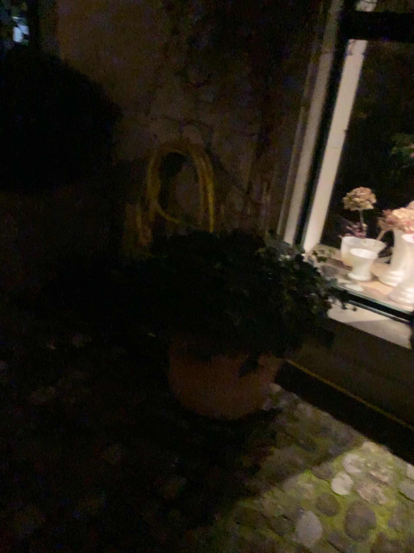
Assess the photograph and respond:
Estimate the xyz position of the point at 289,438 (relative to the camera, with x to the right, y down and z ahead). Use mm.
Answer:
(321, 650, 1761)

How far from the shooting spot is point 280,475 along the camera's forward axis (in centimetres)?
160

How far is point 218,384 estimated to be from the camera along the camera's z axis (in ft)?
5.53

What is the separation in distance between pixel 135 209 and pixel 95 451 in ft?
4.36

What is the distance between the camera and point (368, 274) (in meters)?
2.41

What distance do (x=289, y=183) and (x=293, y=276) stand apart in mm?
485

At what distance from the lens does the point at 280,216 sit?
6.81 ft

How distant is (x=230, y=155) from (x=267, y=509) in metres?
1.40

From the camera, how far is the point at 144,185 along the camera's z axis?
7.91 ft

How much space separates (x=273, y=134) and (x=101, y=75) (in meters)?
1.08

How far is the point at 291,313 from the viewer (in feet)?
5.06

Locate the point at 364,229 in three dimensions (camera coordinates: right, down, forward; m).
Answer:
(0.85, -0.22, 2.45)

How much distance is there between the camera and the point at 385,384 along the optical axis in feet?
6.36

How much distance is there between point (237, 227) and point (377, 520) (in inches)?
50.2

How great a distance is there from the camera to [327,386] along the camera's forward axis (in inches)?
81.5

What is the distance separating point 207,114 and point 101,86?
0.75m

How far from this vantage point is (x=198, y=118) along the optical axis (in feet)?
6.64

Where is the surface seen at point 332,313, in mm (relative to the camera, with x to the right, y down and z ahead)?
(553, 188, 1998)
